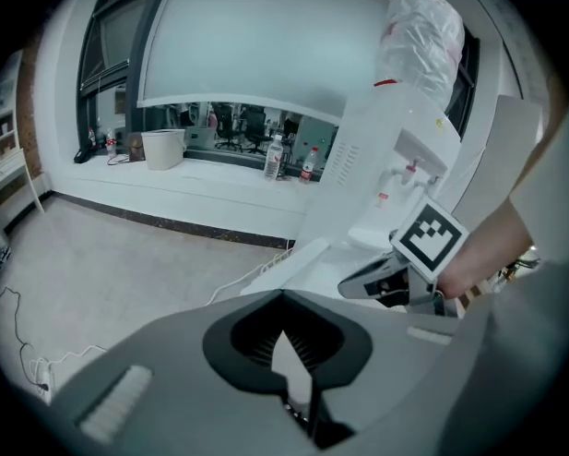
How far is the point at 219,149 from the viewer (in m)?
0.879

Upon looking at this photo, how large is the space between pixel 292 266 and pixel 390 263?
0.197 metres

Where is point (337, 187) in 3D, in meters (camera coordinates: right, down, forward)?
(0.166, -0.124, 0.405)

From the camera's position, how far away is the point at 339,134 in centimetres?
40.9

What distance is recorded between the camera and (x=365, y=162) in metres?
0.285

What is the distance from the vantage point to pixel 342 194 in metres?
0.376

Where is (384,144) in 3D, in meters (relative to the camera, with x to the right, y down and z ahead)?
(0.209, -0.173, 0.227)

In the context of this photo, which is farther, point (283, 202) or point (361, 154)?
point (283, 202)

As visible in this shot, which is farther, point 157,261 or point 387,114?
point 157,261

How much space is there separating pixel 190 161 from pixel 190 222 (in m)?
0.391

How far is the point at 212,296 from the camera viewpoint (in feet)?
1.781

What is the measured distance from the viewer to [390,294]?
0.150m

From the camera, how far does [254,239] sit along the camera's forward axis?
0.817 meters

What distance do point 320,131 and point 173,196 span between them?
1014 millimetres

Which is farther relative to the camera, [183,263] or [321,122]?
[321,122]

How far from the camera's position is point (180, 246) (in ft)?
2.271

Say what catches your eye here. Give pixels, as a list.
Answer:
- white water dispenser [398,164]
- window ledge [176,177]
- plastic-wrapped bottle [419,34]

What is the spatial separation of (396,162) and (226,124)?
1022mm
